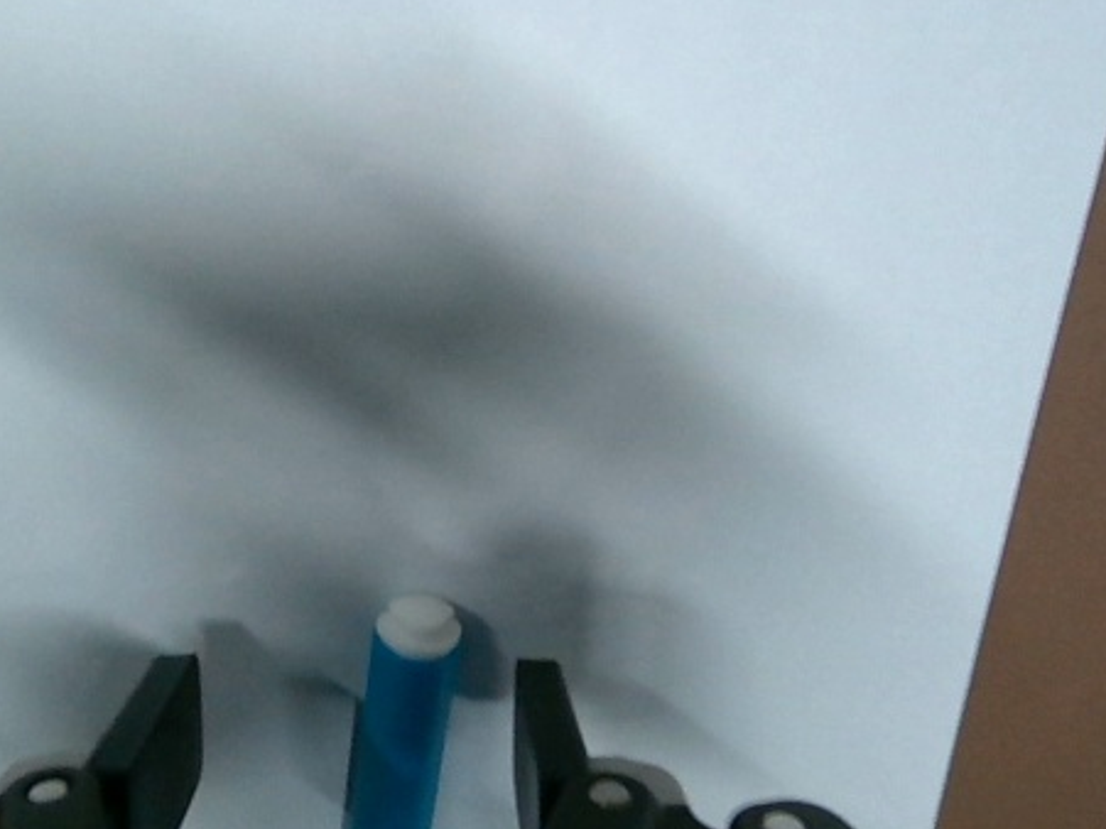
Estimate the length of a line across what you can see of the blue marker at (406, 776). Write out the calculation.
Actual span ≈ 1.5 cm
Opposite edges: (353, 768), (438, 782)
Span in the image = √((438 - 353)² + (782 - 768)²) = 86 px
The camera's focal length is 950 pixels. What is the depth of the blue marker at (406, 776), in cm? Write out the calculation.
Depth = focal length · actual span / span in the image = 950 · 1.5 / 86 = 16.6 cm
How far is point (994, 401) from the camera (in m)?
0.167
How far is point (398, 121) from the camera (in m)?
0.157
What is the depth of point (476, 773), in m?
0.182
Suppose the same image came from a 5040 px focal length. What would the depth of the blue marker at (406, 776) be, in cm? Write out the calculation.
Depth = focal length · actual span / span in the image = 5040 · 1.5 / 86 = 87.9 cm
